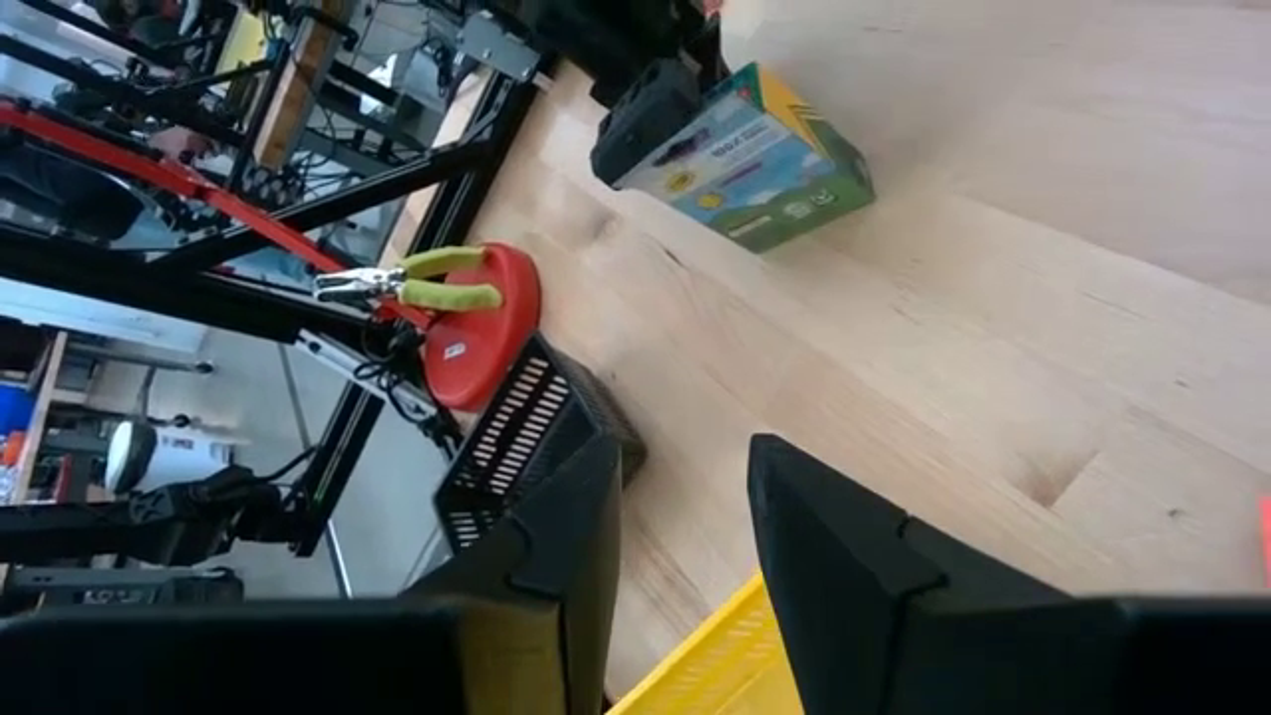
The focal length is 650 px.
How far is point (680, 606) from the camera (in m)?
0.349
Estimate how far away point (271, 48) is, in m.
1.697
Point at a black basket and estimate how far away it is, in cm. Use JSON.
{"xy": [553, 408], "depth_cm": 44.9}
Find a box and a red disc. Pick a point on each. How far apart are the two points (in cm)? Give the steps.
Box: pixel (757, 169), depth: about 30.1 cm
Red disc: pixel (473, 340), depth: about 53.0 cm
Gap in the image plane: about 20.3 cm
Depth gap = 53.0 - 30.1 = 22.9 cm
Straight-line distance = sqrt(gap in the image plane^2 + depth gap^2) = sqrt(20.3^2 + 22.9^2) = 30.6 cm
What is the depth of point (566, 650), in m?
0.061
